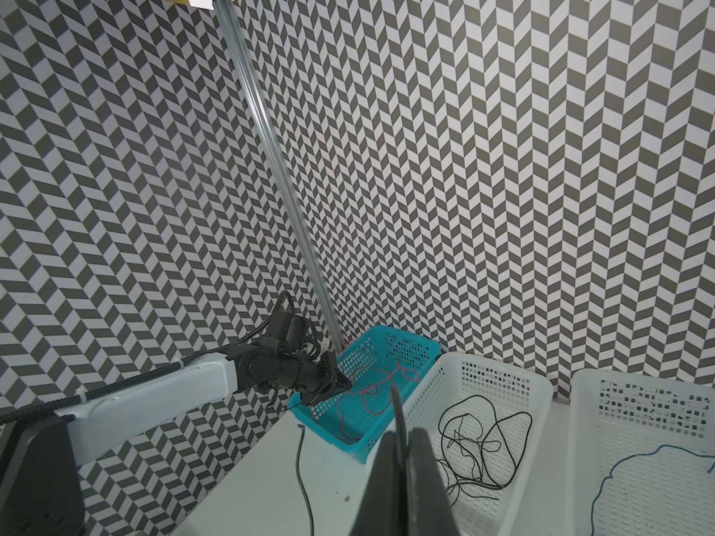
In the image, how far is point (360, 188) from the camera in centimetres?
73.5

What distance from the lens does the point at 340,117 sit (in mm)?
679

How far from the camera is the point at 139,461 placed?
0.667 meters

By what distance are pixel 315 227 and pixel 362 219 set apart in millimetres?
183

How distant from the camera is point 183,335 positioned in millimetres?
720

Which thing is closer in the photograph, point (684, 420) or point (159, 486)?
point (684, 420)

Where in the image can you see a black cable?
[395,408]

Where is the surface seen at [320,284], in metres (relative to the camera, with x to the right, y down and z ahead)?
(-0.115, 0.052, 0.993)

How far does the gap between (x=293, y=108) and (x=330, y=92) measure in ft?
0.419

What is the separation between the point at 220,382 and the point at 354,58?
0.584 m

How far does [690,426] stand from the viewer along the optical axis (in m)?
0.456

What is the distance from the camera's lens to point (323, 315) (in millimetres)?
1022

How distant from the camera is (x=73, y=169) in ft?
1.912

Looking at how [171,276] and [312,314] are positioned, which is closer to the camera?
[171,276]

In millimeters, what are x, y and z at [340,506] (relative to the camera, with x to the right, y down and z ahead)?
(-34, 478, 631)

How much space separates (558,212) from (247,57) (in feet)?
2.578

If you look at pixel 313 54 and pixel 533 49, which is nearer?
pixel 533 49

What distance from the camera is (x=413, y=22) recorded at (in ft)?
1.644
